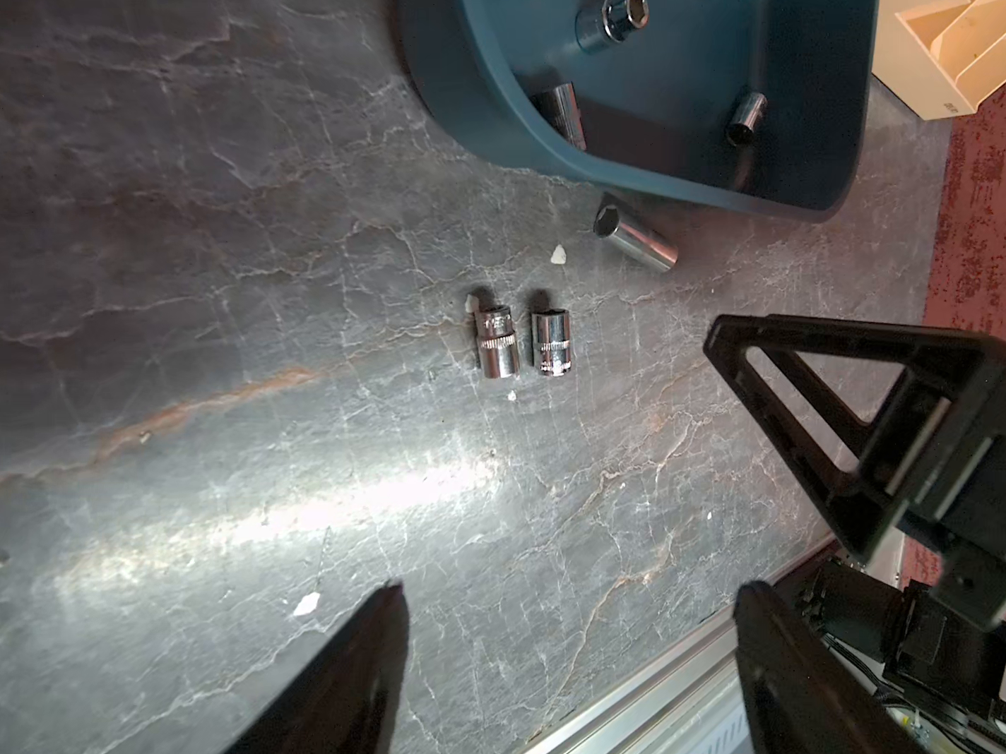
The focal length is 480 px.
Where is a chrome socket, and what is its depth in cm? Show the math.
Location: (607, 21)
Endpoints: (577, 33), (648, 7)
Size in the image = √((648 − 577)² + (33 − 7)²) = 76 px
Real size ≈ 3.0 cm
Distance = focal length × real size / size in the image = 480 × 3.0 / 76 = 18.9 cm
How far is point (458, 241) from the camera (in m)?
0.186
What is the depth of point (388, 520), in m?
0.182
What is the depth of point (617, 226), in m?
0.220
